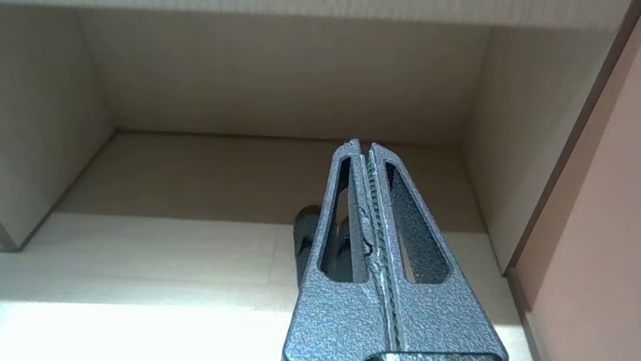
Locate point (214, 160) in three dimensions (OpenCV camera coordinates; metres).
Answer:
(-0.325, -0.062, 1.278)

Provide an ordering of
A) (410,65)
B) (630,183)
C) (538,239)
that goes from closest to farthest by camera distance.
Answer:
(630,183), (538,239), (410,65)

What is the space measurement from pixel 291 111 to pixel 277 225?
0.398 meters

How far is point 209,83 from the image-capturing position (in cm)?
125.4

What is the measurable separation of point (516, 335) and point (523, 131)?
433mm

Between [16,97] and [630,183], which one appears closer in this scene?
[630,183]

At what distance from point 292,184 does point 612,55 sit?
82.3 cm

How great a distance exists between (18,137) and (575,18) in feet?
3.753

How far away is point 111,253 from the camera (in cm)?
101.4

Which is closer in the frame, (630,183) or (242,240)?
(630,183)

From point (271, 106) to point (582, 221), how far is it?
2.972ft

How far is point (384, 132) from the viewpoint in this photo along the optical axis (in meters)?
1.324

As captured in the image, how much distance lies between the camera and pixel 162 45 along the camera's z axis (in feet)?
3.884

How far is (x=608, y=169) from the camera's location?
1.994 feet

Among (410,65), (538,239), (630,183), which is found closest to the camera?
(630,183)

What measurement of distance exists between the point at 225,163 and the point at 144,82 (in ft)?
1.150

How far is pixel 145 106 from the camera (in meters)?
1.322

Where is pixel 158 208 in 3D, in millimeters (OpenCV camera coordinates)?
(-434, 75, 1125)

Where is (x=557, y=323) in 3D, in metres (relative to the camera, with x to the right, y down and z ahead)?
(0.435, 0.263, 0.742)

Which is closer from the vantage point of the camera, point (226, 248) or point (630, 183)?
point (630, 183)

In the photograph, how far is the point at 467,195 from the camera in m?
1.171

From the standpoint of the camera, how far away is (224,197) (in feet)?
3.796

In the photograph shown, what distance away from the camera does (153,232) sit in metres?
1.066
